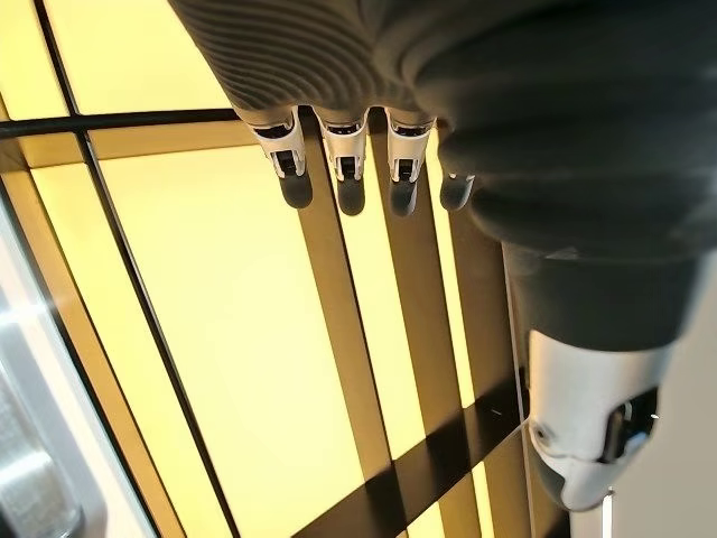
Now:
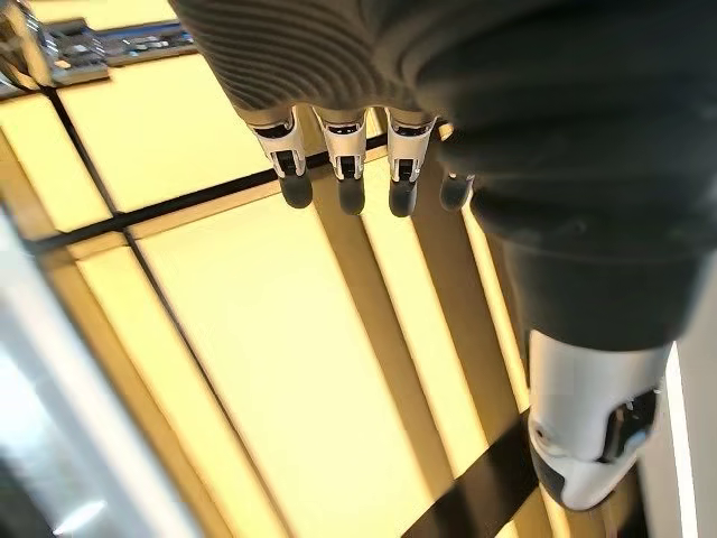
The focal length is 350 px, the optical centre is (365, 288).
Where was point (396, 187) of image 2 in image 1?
on the gripper
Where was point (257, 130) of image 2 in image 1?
on the gripper
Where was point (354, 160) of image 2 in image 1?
on the gripper
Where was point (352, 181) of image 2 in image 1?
on the gripper
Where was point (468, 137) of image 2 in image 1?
on the gripper
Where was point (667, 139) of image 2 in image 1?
on the gripper
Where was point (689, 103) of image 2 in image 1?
on the gripper
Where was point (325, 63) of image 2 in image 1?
on the gripper
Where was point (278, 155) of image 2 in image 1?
on the gripper
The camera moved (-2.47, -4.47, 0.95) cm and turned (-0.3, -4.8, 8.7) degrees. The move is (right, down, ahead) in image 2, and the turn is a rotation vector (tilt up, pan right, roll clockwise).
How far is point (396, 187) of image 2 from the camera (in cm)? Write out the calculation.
Match in image 1: it moves with the camera, so can't triangulate
Estimated depth ≈ 18.9 cm
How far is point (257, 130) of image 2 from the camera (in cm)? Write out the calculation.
Match in image 1: it moves with the camera, so can't triangulate
Estimated depth ≈ 12.3 cm
